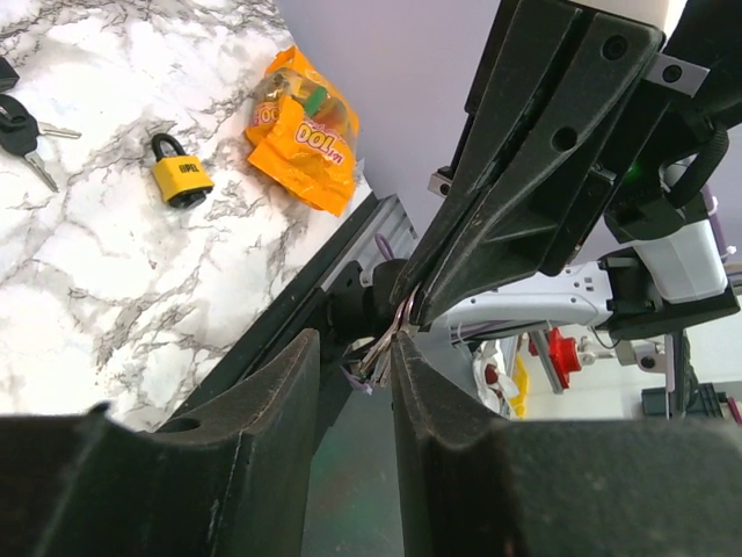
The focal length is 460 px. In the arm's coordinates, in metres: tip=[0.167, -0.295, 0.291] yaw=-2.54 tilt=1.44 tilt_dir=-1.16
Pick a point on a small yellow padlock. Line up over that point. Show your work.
Small yellow padlock: pixel (181, 179)
Spot straight below the gripper: (15, 422)
Gap right in the image: about 0.051 m
Gap up in the image: about 0.215 m
Image right, in the arm's axes = (cos(yaw), sin(yaw)) = (cos(-2.54), sin(-2.54)) = (-0.824, -0.566)
Image up, in the arm's axes = (-sin(yaw), cos(yaw)) = (0.566, -0.824)
Move = gap right * image right + gap up * image up = 0.051 * (-0.824, -0.566) + 0.215 * (0.566, -0.824) = (0.080, -0.206) m
Goal = tip + move = (0.167, -0.295) + (0.080, -0.206) = (0.247, -0.501) m
Length of the move = sqrt(0.080^2 + (-0.206)^2) = 0.221 m
Lined up already (within 0.02 m)? 0.221 >= 0.02, so no
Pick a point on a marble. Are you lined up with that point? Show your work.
Marble: pixel (128, 290)
Spot straight below the gripper: (15, 422)
Gap right in the image: about 0.045 m
Gap up in the image: about 0.112 m
Image right, in the arm's axes = (cos(yaw), sin(yaw)) = (cos(-2.54), sin(-2.54)) = (-0.824, -0.566)
Image up, in the arm's axes = (-sin(yaw), cos(yaw)) = (0.566, -0.824)
Move = gap right * image right + gap up * image up = 0.045 * (-0.824, -0.566) + 0.112 * (0.566, -0.824) = (0.026, -0.118) m
Goal = tip + move = (0.167, -0.295) + (0.026, -0.118) = (0.193, -0.413) m
Length of the move = sqrt(0.026^2 + (-0.118)^2) = 0.121 m
Lined up (within 0.02 m)? 0.121 >= 0.02, so no
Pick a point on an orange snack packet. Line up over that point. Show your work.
Orange snack packet: pixel (303, 128)
Spot straight below the gripper: (15, 422)
Gap right in the image: about 0.161 m
Gap up in the image: about 0.350 m
Image right, in the arm's axes = (cos(yaw), sin(yaw)) = (cos(-2.54), sin(-2.54)) = (-0.824, -0.566)
Image up, in the arm's axes = (-sin(yaw), cos(yaw)) = (0.566, -0.824)
Move = gap right * image right + gap up * image up = 0.161 * (-0.824, -0.566) + 0.350 * (0.566, -0.824) = (0.065, -0.380) m
Goal = tip + move = (0.167, -0.295) + (0.065, -0.380) = (0.232, -0.675) m
Length of the move = sqrt(0.065^2 + (-0.380)^2) = 0.386 m
Lined up already (within 0.02 m)? 0.386 >= 0.02, so no
